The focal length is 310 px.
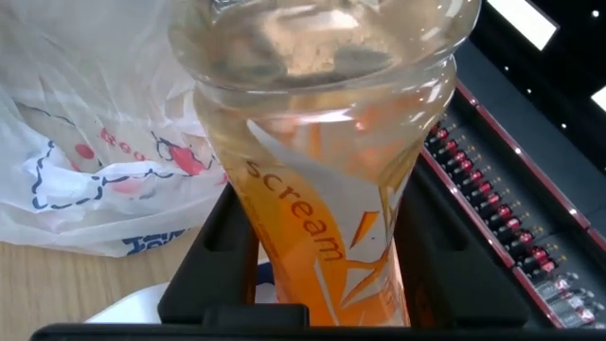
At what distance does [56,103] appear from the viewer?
205 mm

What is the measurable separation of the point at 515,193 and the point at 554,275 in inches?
19.85

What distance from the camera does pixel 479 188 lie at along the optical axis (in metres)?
1.997

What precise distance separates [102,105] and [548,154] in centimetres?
246.3

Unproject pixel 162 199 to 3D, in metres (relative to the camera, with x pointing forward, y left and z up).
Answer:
(0.181, 0.082, -0.017)

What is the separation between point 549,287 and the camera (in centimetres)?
177.8

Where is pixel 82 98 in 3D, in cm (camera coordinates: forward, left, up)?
(23.1, 16.6, 5.5)

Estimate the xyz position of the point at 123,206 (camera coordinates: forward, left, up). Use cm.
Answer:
(16.7, 9.7, -1.9)

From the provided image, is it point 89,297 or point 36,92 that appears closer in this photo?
point 89,297

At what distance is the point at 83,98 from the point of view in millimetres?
231

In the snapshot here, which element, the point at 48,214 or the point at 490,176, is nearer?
the point at 48,214

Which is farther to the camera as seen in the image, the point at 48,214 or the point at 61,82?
the point at 61,82

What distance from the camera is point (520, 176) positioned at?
2.021 meters

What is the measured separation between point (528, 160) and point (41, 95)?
236.8 centimetres

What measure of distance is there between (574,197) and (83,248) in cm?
245.5

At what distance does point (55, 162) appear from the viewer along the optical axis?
170mm

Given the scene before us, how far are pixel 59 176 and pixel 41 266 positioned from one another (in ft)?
0.151

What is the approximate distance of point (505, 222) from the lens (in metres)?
1.903

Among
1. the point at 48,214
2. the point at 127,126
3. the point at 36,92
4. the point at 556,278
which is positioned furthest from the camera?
the point at 556,278

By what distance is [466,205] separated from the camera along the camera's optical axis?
6.519 ft

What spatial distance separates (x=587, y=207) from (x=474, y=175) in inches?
24.51

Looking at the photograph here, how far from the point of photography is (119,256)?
7.00 inches

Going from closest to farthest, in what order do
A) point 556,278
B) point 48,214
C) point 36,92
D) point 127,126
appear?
point 48,214, point 36,92, point 127,126, point 556,278
